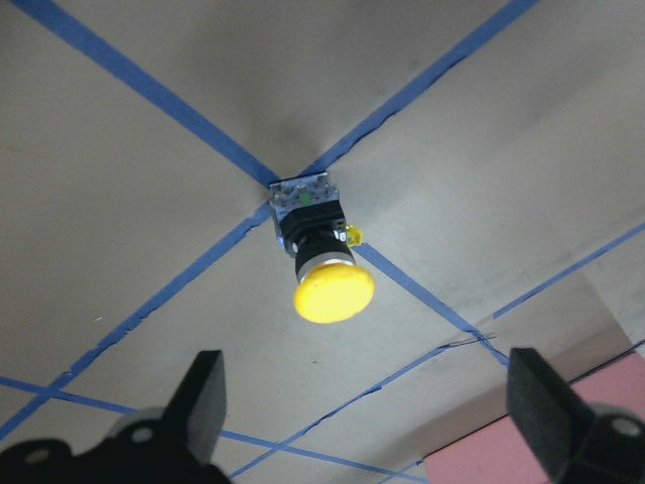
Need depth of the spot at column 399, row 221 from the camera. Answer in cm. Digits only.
29.9

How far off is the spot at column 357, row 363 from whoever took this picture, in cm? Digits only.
41.4

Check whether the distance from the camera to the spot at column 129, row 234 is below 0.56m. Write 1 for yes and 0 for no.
1

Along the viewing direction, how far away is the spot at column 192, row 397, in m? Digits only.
0.114

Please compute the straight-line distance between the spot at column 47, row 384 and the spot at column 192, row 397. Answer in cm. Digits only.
28.2

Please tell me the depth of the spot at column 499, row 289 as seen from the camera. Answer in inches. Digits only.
15.1

